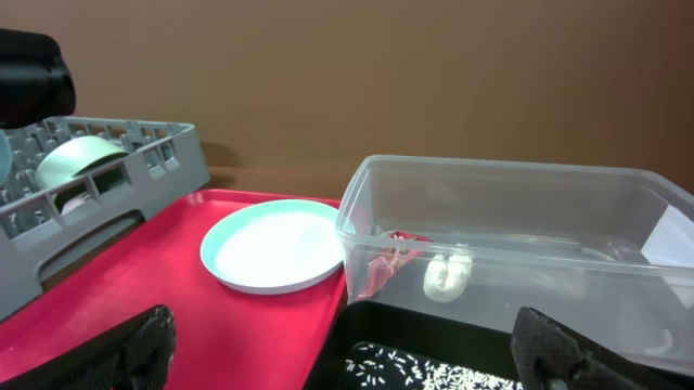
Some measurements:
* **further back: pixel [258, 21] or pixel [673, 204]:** pixel [258, 21]
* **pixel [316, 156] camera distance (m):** 0.65
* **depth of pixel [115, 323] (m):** 0.34
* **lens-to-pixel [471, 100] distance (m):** 0.54
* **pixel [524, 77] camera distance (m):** 0.51
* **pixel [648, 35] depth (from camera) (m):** 0.45
